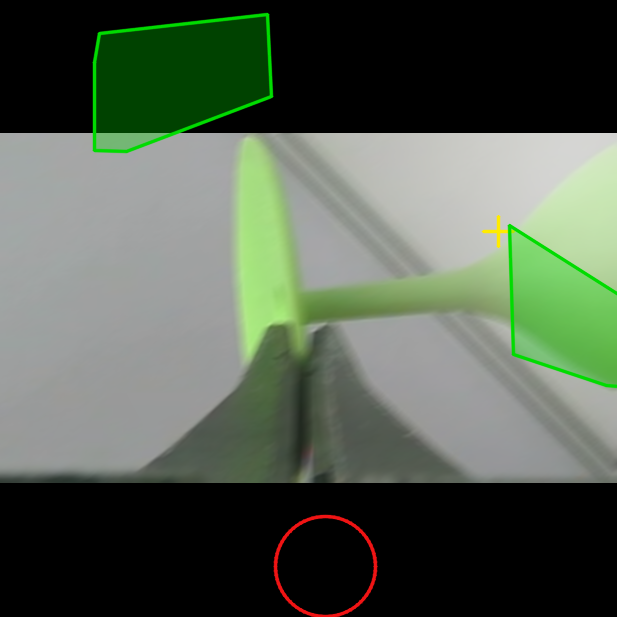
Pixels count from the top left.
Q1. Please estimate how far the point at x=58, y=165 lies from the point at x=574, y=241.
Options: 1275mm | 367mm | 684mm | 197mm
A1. 684mm

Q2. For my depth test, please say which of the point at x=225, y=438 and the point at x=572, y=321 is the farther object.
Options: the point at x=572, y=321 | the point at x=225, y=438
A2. the point at x=572, y=321

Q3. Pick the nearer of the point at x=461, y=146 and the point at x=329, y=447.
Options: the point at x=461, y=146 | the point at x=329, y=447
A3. the point at x=329, y=447

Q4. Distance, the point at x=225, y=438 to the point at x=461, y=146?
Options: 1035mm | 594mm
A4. 594mm

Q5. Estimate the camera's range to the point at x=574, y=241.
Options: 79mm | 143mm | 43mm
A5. 143mm

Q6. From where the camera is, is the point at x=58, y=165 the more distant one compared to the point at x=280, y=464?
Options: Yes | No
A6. Yes

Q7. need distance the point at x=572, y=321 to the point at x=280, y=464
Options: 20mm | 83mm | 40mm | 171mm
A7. 83mm

